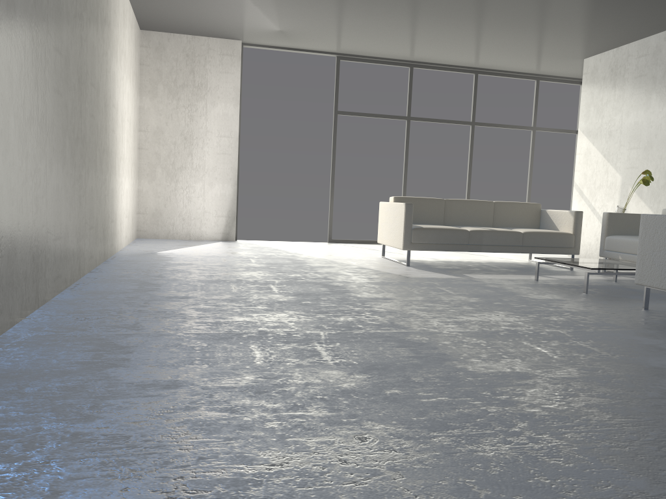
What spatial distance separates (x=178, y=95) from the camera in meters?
7.04

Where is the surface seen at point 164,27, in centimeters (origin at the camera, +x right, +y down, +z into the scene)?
(-197, -259, 674)

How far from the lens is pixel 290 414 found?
1589 millimetres

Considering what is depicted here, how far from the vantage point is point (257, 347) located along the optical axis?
7.43 ft

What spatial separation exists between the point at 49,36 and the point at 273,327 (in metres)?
1.83

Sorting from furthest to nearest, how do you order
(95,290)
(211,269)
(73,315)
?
(211,269) > (95,290) > (73,315)

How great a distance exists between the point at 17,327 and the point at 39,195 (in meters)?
0.69

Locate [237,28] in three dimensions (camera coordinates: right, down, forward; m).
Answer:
(-1.11, -2.55, 6.65)

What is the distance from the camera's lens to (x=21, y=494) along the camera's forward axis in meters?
1.11

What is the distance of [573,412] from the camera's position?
5.59ft

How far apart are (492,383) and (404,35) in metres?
5.49

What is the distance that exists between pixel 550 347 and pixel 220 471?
1.72 m

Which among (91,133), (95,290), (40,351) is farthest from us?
(91,133)

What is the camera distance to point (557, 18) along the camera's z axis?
577 centimetres

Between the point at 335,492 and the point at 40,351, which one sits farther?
the point at 40,351

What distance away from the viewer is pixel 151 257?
5145mm

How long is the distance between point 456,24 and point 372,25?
0.90 m

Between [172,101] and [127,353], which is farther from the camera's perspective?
[172,101]

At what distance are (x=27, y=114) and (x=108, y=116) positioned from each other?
2.32 m

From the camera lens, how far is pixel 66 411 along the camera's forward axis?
1.53 meters

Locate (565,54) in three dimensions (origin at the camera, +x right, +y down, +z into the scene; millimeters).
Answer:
(2865, -2401, 7108)

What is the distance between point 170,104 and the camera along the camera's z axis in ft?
23.1

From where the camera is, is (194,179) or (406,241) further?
(194,179)
